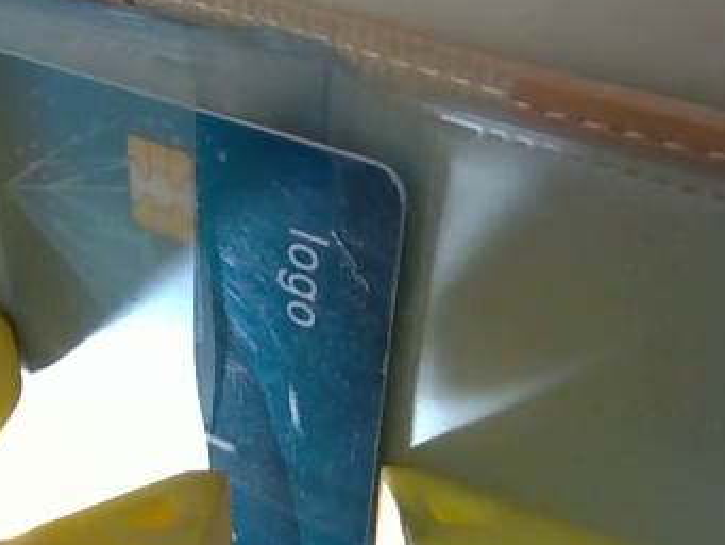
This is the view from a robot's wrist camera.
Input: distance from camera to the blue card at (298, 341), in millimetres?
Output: 91 millimetres
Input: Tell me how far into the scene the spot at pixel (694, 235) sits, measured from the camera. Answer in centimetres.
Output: 6.9 centimetres
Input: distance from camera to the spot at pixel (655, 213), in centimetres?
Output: 7.0 centimetres
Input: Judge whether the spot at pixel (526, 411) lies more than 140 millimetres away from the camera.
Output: no
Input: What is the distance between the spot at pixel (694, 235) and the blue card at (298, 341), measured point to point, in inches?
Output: 1.6 inches
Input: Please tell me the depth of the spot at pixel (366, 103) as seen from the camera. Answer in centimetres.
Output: 7.5 centimetres
